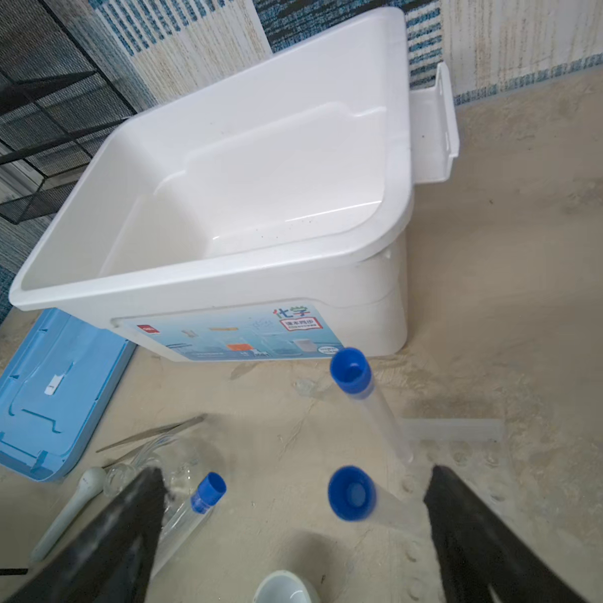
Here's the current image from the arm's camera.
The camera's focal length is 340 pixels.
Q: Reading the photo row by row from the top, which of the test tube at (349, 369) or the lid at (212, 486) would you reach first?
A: the test tube
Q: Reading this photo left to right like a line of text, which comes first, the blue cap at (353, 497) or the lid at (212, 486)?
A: the lid
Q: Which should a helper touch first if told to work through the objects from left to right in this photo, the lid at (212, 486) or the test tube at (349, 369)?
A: the lid
